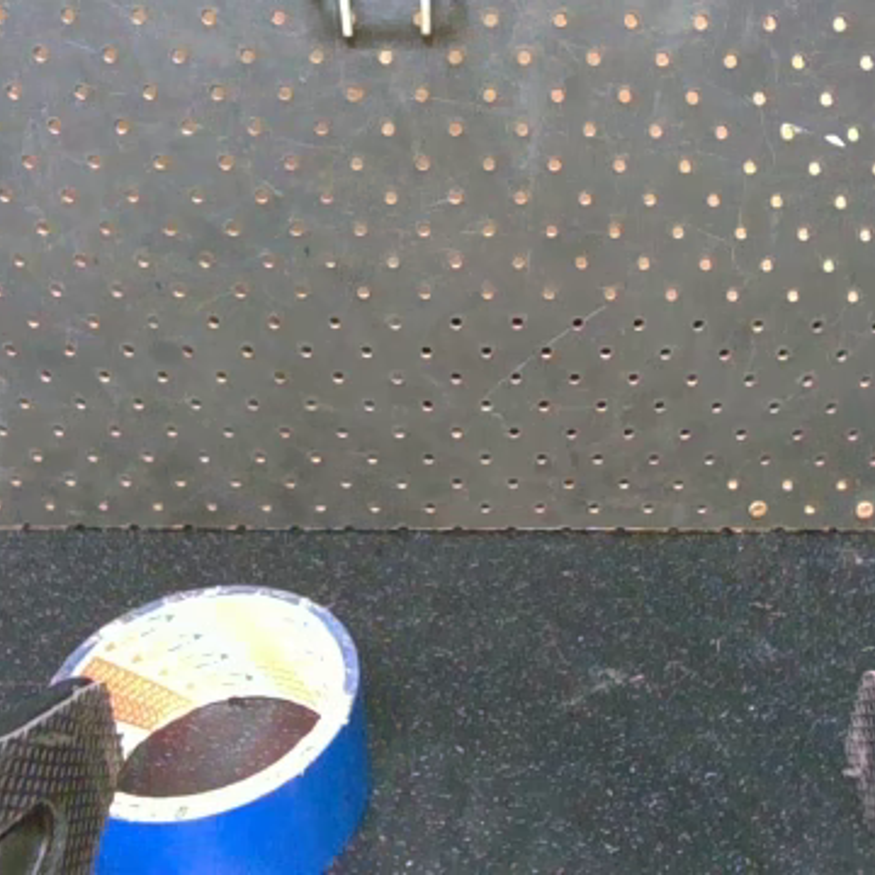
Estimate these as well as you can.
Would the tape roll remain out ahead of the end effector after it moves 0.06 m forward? Yes.
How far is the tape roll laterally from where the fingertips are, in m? Left 0.095 m.
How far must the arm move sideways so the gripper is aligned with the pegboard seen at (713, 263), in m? Right 0.089 m.
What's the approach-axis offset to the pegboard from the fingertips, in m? Approximately 0.251 m.
